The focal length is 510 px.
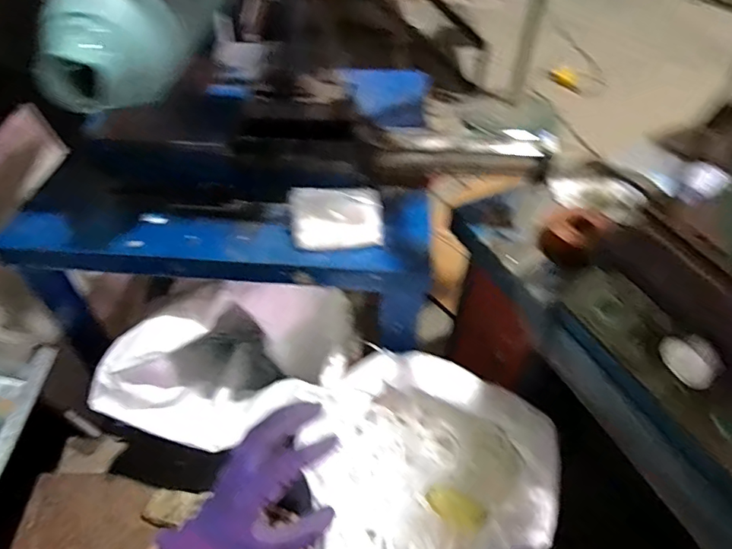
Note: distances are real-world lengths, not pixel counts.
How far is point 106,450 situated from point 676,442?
3.820ft

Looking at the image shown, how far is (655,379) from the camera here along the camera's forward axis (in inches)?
25.26

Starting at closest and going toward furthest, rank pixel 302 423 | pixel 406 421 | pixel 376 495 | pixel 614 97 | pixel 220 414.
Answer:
pixel 302 423 → pixel 376 495 → pixel 406 421 → pixel 220 414 → pixel 614 97

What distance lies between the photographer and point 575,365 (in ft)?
2.432

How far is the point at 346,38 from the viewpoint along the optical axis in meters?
2.084

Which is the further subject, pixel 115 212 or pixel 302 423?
pixel 115 212

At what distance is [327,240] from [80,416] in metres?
0.832

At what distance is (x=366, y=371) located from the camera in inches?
32.07

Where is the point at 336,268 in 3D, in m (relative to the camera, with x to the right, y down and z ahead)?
(-0.043, -0.009, 0.726)

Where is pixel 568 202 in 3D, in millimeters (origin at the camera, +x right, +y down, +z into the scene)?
(345, -123, 905)

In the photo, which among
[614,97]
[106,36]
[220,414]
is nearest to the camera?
[106,36]

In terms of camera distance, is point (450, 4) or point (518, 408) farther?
point (450, 4)

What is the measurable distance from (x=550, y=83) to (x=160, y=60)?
2.145 metres

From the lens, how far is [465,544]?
678 mm

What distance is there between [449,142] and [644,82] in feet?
6.880

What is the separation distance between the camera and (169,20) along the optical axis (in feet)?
1.907

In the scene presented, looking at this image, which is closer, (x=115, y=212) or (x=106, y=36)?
(x=106, y=36)

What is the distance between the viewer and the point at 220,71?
79.6 cm

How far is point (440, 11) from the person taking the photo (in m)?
2.447

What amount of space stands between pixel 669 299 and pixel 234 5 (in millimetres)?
841

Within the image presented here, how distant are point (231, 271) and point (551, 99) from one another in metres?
2.027

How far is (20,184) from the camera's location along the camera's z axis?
115.1cm

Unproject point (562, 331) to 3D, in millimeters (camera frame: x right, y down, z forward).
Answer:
(281, 82, 757)
